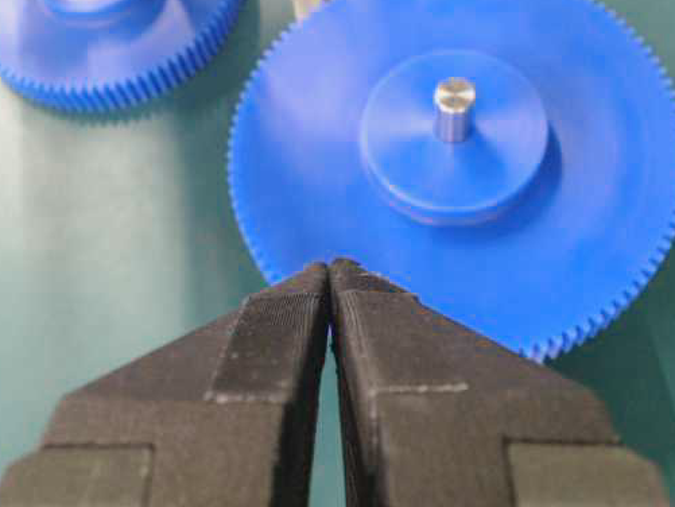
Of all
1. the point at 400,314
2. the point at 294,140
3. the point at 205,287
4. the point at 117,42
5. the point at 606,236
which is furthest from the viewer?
the point at 117,42

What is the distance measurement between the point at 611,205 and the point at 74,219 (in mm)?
207

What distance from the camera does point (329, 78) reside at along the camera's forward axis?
0.301m

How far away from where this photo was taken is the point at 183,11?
36.7cm

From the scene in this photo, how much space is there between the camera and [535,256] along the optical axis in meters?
0.271

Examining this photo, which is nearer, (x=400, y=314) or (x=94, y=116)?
(x=400, y=314)

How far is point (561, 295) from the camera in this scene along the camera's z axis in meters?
0.265

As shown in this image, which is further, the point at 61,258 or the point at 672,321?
the point at 61,258

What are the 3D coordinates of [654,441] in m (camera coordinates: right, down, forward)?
(0.107, 0.064, 0.296)

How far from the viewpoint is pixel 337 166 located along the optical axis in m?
0.289

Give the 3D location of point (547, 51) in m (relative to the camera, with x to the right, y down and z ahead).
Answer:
(0.072, -0.069, 0.299)

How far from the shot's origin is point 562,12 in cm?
30.4

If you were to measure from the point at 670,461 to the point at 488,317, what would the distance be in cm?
8.8

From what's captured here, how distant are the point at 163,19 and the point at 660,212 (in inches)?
8.45

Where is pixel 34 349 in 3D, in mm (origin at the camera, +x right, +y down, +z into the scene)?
(-115, 37, 332)

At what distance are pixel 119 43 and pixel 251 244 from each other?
0.437ft

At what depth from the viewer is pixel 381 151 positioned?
0.918 ft

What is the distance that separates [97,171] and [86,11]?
6.5 cm

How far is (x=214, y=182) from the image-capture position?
0.353m

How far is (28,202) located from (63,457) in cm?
30.4

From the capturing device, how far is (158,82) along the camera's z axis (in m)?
0.365

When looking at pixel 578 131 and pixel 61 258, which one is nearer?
pixel 578 131

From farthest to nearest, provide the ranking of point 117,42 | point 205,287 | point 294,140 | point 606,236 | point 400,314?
point 117,42 → point 205,287 → point 294,140 → point 606,236 → point 400,314
